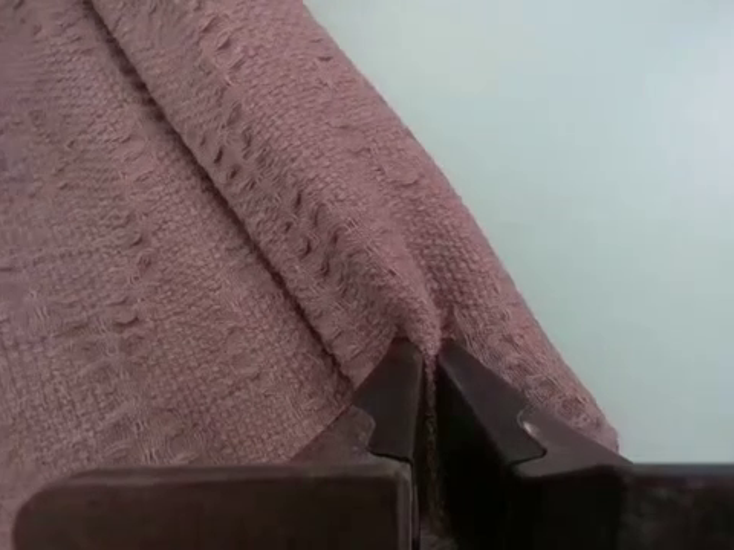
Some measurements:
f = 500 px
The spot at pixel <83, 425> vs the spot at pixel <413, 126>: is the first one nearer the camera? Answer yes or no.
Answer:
yes
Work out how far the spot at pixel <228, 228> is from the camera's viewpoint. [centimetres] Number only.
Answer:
11.9
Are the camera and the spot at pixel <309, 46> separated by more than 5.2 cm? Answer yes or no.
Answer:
yes
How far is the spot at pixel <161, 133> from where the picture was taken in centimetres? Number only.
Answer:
12.5
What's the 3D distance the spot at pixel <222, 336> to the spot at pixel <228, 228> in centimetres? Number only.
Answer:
2.6
